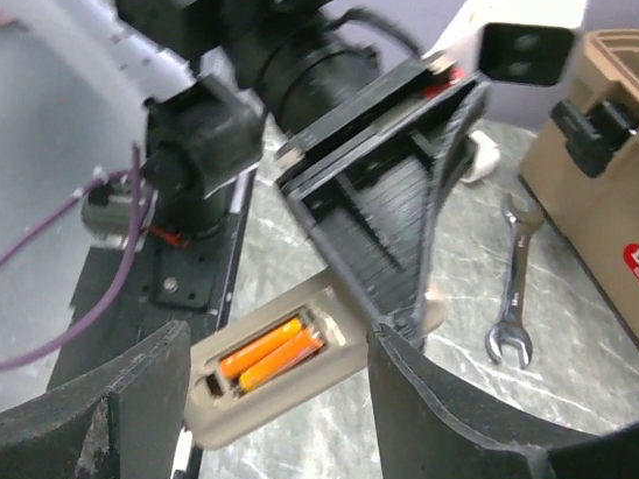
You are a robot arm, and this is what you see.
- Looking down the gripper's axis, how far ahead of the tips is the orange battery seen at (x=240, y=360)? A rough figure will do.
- Around 3 centimeters.
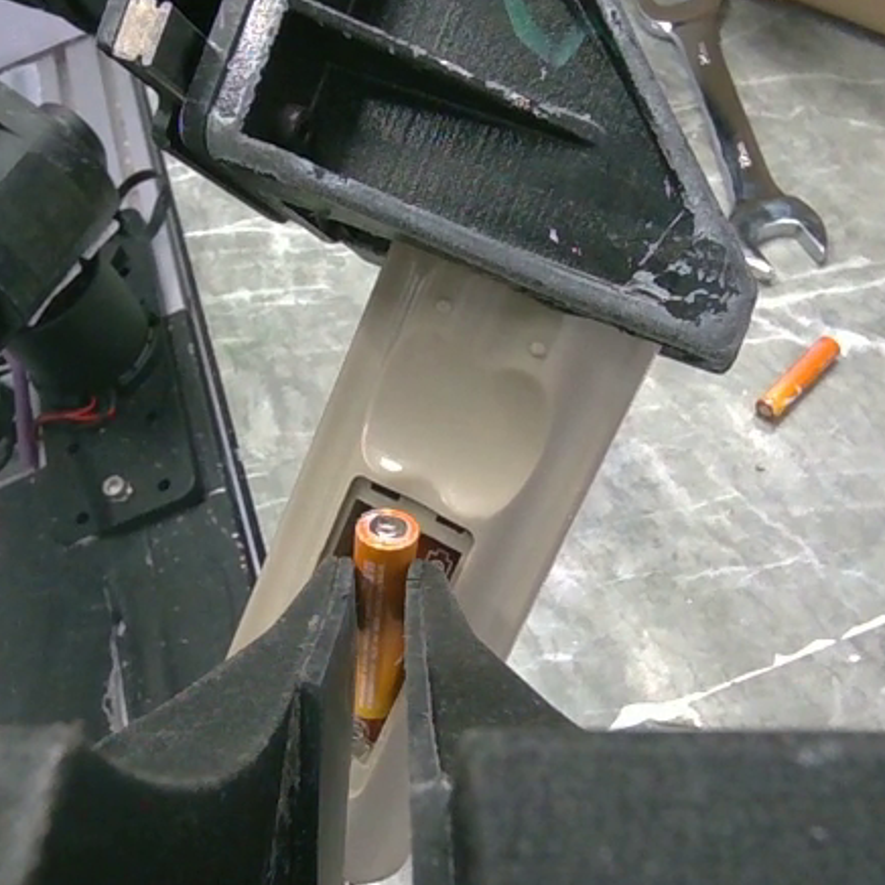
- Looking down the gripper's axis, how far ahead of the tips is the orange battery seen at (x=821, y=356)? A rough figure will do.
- Around 19 centimeters.
